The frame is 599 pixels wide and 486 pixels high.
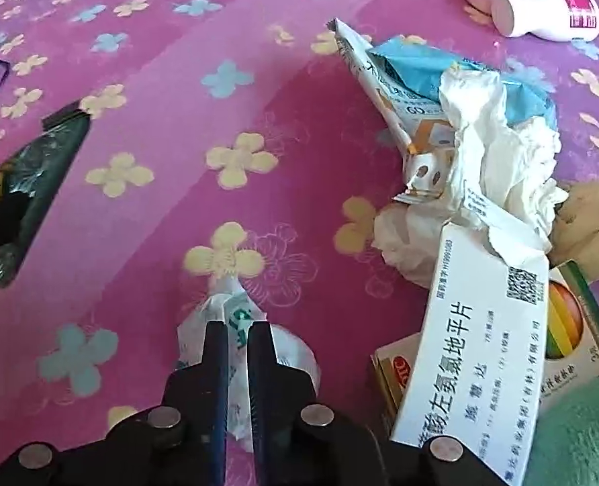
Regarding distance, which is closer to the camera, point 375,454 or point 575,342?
point 375,454

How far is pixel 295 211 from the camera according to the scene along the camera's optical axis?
0.21 meters

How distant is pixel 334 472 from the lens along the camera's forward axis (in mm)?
64

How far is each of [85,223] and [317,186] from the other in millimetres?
130

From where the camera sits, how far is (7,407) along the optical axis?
5.99 inches

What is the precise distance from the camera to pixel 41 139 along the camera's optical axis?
138mm

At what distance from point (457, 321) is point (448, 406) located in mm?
27

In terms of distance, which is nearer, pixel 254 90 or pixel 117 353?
pixel 117 353

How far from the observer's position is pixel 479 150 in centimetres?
15.7

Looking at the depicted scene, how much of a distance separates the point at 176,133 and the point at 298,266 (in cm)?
12.0

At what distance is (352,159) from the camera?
0.740 ft

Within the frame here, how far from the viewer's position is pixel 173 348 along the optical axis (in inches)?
6.74

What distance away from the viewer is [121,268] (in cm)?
19.3

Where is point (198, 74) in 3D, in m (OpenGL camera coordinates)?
(-0.070, 0.122, -0.276)

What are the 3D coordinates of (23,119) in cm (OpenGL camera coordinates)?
(-21.8, 10.1, -26.8)

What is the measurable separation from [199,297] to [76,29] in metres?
0.35

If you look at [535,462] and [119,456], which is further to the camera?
[535,462]
